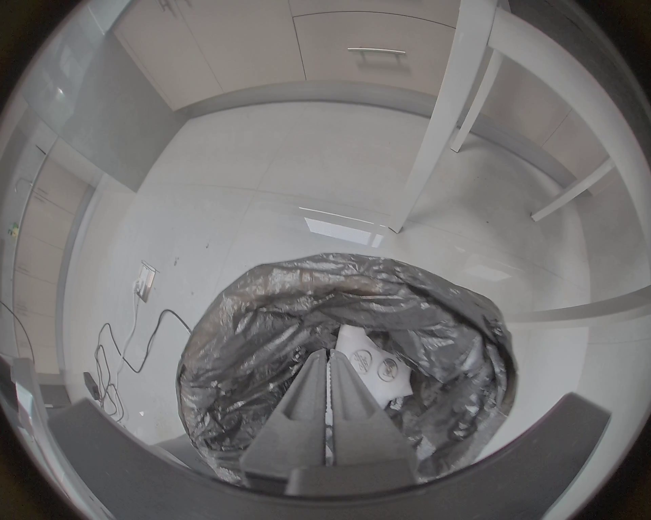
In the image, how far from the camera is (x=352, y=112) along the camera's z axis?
0.493 metres

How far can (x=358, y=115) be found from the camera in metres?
0.485

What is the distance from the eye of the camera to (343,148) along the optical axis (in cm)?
44.8

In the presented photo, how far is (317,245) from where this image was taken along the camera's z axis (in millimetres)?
382

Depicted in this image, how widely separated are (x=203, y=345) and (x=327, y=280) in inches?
3.90

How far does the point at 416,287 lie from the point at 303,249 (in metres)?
0.319

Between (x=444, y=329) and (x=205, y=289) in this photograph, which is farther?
(x=205, y=289)

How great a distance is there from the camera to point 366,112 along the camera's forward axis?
487 mm

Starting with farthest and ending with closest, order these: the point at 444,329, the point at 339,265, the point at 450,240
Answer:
the point at 450,240
the point at 339,265
the point at 444,329

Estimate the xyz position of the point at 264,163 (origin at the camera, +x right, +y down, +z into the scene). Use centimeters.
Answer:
(-18.5, -29.3, 46.8)

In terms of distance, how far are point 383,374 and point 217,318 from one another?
0.160m

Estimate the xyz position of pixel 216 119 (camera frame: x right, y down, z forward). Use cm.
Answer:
(-51.6, -66.6, 60.3)

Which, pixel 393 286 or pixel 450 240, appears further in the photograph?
pixel 450 240

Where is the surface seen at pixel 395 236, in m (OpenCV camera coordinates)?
(0.152, -0.052, 0.366)

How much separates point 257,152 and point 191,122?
696mm

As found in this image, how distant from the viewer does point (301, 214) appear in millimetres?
406

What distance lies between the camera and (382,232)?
0.372 m

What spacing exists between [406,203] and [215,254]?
0.449 metres

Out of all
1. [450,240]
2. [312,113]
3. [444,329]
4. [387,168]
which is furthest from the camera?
[312,113]

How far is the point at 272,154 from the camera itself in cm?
47.4

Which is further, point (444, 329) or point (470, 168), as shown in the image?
point (470, 168)

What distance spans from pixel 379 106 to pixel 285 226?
0.566 metres

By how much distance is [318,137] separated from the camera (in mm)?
472
